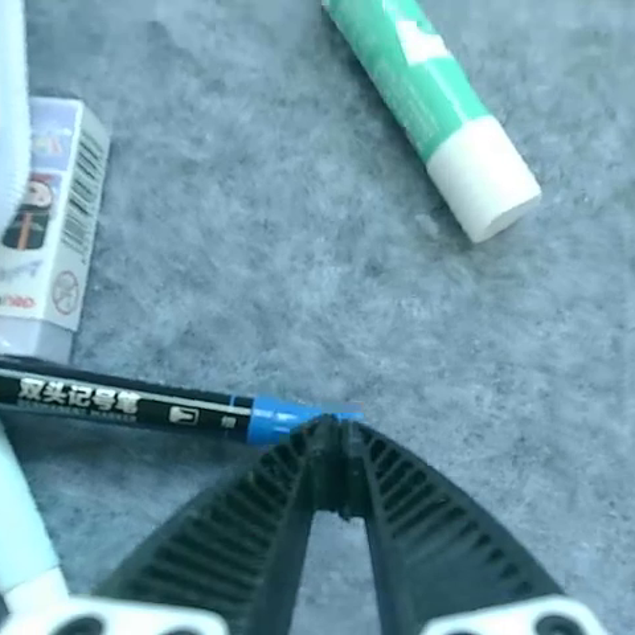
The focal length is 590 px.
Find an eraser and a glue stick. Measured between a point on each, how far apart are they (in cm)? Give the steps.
Eraser: pixel (40, 225), depth ≈ 13.3 cm
Glue stick: pixel (430, 99), depth ≈ 14.0 cm
Gap in the image plane ≈ 9.2 cm
Depth gap = 14.0 - 13.3 = 0.7 cm
Distance = sqrt(gap in the image plane^2 + depth gap^2) = sqrt(9.2^2 + 0.7^2) = 9.2 cm
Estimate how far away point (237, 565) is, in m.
0.09
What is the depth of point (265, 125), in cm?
15.6
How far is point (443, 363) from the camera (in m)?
0.15
